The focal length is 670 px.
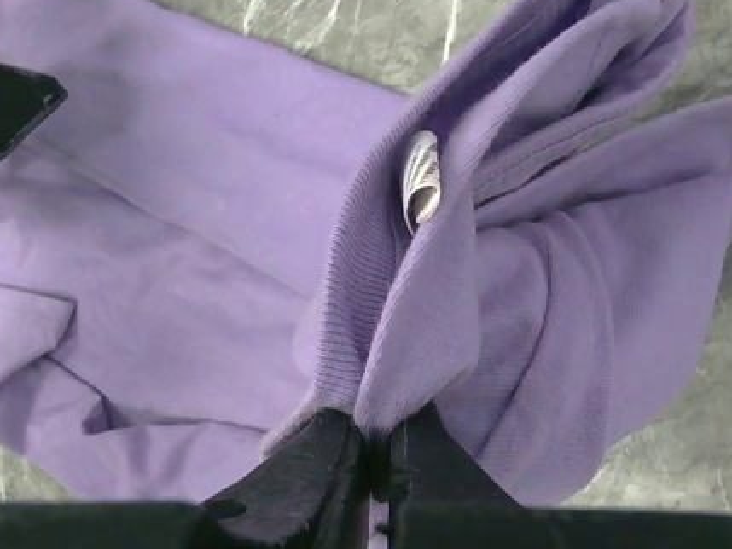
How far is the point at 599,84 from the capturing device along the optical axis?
17.1 centimetres

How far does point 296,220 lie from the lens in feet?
1.070

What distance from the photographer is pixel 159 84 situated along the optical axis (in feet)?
1.183

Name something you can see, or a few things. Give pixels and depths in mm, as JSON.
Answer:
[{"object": "fabric", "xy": [533, 237], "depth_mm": 167}]

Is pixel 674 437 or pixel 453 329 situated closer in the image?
pixel 453 329

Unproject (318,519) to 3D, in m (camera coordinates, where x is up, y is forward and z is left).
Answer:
(-0.026, 0.071, 0.005)

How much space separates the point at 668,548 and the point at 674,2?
6.60 inches

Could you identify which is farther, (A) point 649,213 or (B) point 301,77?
(B) point 301,77

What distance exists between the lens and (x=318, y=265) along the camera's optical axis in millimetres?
322

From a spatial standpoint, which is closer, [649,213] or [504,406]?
[504,406]

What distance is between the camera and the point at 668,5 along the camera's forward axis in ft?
0.538

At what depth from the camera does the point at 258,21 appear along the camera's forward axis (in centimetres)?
32.7

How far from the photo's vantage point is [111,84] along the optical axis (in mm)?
377

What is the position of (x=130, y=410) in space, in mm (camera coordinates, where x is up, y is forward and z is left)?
(-78, 390, 135)

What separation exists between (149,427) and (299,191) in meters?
0.163

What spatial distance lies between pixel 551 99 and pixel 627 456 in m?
0.167

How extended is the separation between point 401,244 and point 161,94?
0.270 m

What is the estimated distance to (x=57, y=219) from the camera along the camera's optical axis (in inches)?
16.07
